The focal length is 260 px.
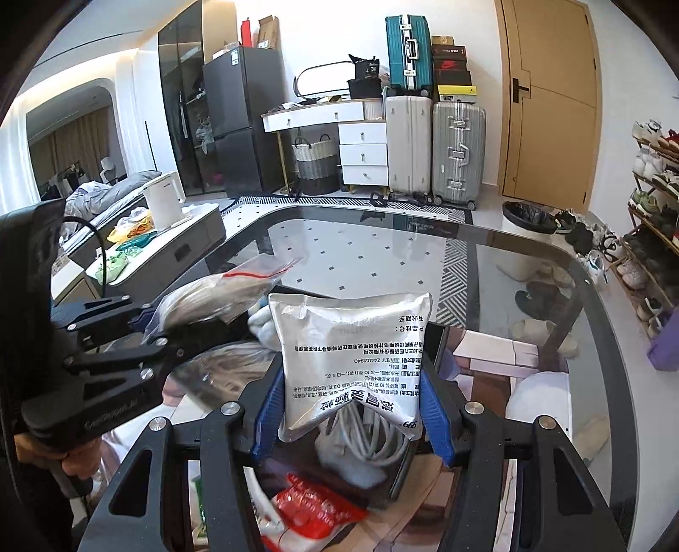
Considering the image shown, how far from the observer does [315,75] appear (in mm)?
1601

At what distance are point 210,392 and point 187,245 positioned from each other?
94.0cm

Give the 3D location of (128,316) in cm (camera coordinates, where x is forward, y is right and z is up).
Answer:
(12.8, -15.2, -1.5)

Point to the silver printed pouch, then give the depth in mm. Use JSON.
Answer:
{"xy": [352, 361], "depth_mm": 109}

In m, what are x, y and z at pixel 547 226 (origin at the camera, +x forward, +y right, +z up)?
(0.813, 0.792, 0.275)

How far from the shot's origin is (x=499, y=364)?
221 mm

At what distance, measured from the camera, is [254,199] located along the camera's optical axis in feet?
6.938

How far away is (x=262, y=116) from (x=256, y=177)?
1.793 feet

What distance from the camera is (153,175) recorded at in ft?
4.670

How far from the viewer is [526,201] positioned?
69.70 inches

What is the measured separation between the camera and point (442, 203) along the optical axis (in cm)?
167.9

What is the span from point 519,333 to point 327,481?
9.79 inches

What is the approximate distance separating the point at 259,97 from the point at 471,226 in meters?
2.157

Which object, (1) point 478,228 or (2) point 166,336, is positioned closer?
(2) point 166,336

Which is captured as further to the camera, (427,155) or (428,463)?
(427,155)

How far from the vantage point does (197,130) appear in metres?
1.931

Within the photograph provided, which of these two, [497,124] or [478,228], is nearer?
[478,228]

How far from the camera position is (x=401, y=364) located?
106 mm
